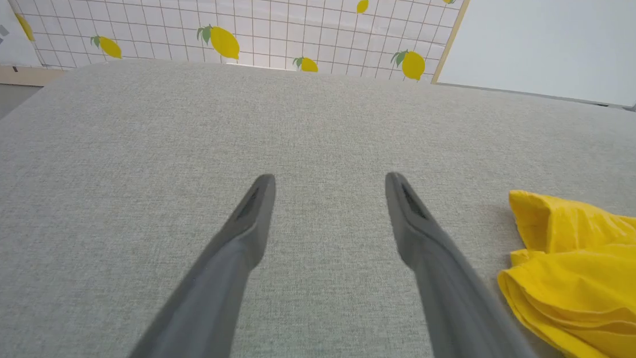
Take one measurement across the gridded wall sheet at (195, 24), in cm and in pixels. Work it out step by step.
Physical size ≈ 122.1 cm
Opposite edges: (28, 24), (453, 24)
Apparent size = 453 − 28 = 425 px
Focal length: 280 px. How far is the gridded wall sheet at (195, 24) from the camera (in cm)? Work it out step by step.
Depth = focal length × physical size ÷ apparent size = 280 × 122.1 ÷ 425 = 80.4 cm
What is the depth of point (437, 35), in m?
0.838
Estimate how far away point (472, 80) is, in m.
1.118
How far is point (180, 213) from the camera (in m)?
0.189
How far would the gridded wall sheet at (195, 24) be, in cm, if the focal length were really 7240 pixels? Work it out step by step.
Depth = focal length × physical size ÷ apparent size = 7240 × 122.1 ÷ 425 = 2080.0 cm
